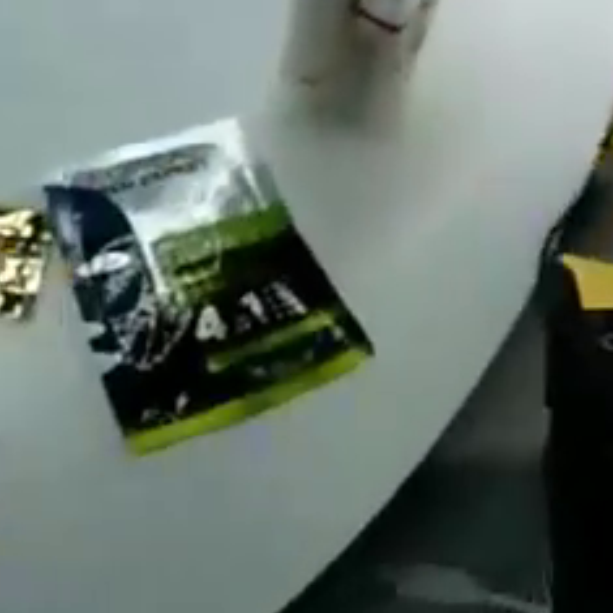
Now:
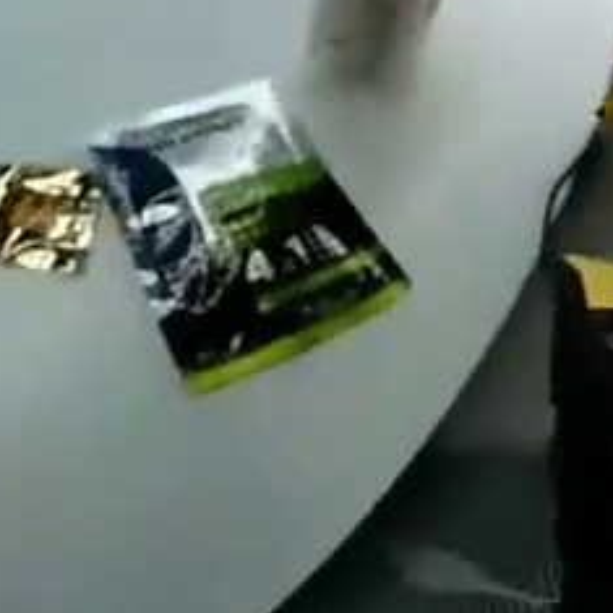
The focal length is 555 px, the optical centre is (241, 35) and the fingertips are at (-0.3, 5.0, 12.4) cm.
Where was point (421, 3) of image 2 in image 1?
[404, 41]
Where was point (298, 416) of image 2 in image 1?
[252, 475]
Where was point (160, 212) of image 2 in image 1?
[111, 260]
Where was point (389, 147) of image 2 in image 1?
[370, 187]
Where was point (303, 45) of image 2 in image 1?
[275, 82]
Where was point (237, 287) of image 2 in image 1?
[185, 344]
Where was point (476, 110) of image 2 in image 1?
[479, 134]
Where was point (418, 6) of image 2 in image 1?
[401, 44]
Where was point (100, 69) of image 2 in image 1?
[71, 95]
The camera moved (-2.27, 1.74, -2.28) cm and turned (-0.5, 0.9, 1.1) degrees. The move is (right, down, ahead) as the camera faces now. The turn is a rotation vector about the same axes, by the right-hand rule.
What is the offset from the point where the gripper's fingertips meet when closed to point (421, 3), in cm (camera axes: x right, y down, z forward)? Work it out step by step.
In image 1: (404, 41)
Lens distortion: small
Without the rotation = (404, 41) rotated by (0.5, -0.9, -1.1) degrees = (395, 33)
Shift in y = 33 − 3 = 30 px
Pixels from centre = 33 − 35 = -2 px
Depth = (focal length × move down − pixels from centre × move ahead) ÷ shift = (555 × 1.74 − (-2) × (-2.28)) ÷ 30 = (965.7 − 4.56) ÷ 30 = 961.14 ÷ 30 = 32.0 cm
Right of the camera ≈ 10.8 cm
Down from the camera ≈ -1.9 cm
Offset = (right, down, depth) − fingertips = (10.8, -1.9, 32.0) − (-0.3, 5.0, 12.4) = (11.1, -6.9, 19.6) cm
Would closing now pinch that exact spot? no
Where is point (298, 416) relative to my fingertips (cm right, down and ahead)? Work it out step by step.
In image 1: (252, 475)
Lens distortion: too large to triangulate
Depth ≈ 19.4 cm
Right of the camera ≈ 2.4 cm
Down from the camera ≈ 16.2 cm
Offset = (right, down, depth) − fingertips = (2.4, 16.2, 19.4) − (-0.3, 5.0, 12.4) = (2.7, 11.2, 7.0) cm
Would closing now pinch that exact spot? no
